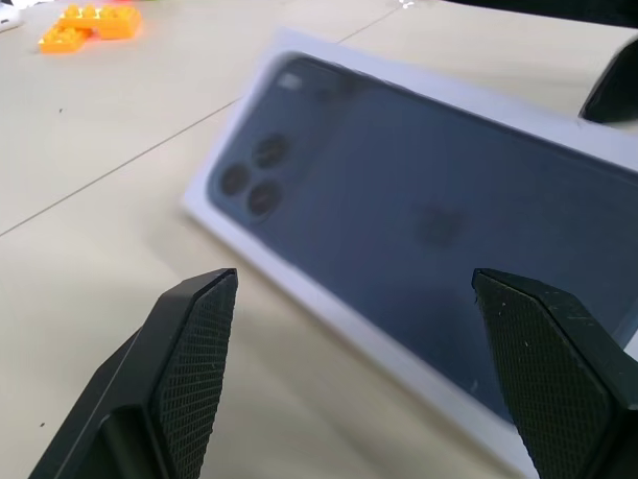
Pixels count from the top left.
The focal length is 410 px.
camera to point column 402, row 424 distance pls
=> About 4.8 inches
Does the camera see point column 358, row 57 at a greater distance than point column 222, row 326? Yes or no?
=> Yes
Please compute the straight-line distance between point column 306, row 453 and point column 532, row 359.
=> About 2.8 inches
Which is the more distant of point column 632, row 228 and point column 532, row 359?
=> Point column 632, row 228
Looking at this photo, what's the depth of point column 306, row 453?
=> About 4.6 inches
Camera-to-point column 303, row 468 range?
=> About 4.5 inches
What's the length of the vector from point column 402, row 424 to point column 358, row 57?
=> About 5.3 inches
